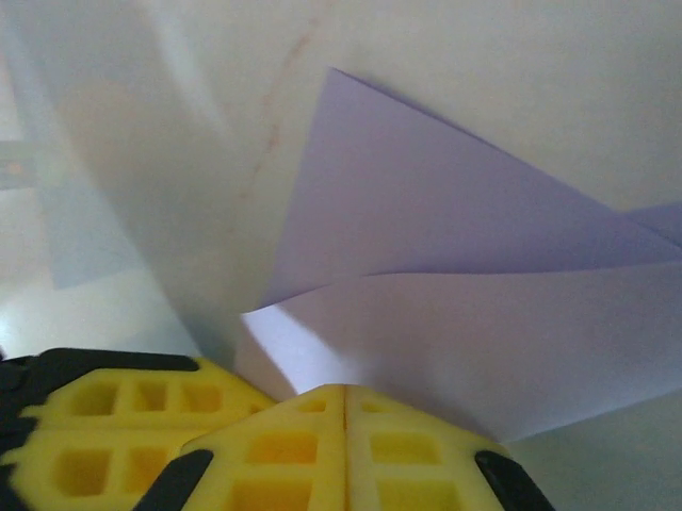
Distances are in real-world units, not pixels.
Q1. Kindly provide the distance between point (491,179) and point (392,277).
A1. ~2.8 centimeters.

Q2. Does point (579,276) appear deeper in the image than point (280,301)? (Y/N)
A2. N.

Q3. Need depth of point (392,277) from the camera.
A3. ~8.5 centimeters.

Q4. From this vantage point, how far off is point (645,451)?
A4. ~6.4 centimeters.

